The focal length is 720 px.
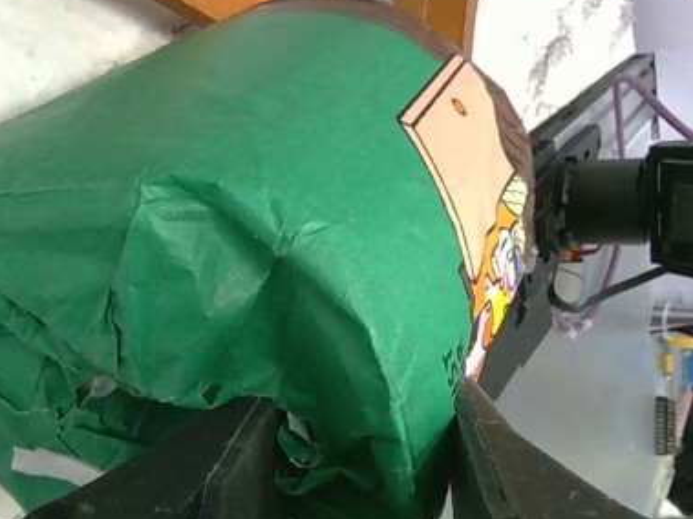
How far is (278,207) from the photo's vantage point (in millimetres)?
105

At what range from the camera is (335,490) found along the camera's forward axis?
0.12 metres

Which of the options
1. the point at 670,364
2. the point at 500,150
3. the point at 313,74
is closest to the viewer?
the point at 313,74

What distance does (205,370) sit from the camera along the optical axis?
0.11m

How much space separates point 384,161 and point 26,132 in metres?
0.06

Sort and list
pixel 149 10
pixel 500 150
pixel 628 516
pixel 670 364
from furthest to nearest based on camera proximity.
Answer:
pixel 670 364 > pixel 149 10 > pixel 500 150 > pixel 628 516

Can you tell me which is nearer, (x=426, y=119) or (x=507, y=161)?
(x=426, y=119)

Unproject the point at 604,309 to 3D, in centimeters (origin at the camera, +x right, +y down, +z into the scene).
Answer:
(23.9, 4.6, 64.4)

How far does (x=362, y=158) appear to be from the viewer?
12.2 centimetres

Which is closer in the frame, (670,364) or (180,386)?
(180,386)

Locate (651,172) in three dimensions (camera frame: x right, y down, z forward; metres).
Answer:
(0.207, -0.059, 0.472)

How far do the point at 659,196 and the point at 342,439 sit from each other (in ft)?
1.37

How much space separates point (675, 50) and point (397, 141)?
2.316ft

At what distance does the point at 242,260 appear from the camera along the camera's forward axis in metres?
0.11

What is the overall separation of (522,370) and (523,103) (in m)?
0.18

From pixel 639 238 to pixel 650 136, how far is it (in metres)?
0.32

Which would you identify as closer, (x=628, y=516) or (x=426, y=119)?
(x=628, y=516)

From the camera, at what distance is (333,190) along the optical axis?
4.44 inches

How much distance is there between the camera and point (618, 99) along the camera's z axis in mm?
640

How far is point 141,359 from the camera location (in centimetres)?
10.7

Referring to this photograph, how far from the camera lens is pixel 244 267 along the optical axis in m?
0.11

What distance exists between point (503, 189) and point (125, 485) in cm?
10.1

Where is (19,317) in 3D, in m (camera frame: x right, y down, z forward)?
(-0.051, 0.009, 0.116)
